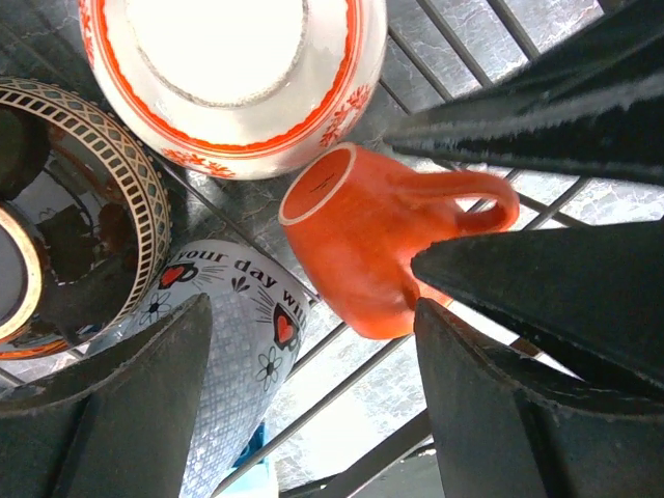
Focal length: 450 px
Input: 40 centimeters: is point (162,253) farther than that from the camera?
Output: No
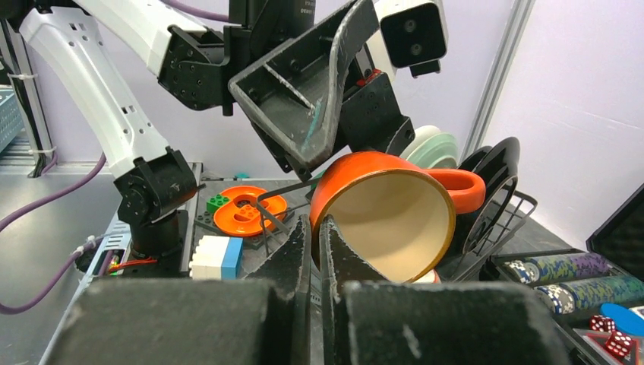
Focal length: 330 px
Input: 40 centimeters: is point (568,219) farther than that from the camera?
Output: Yes
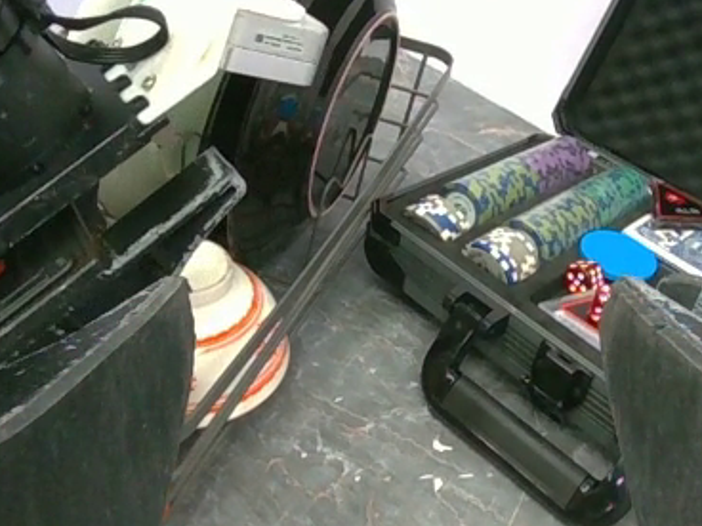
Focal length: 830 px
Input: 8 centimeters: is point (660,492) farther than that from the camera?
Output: Yes
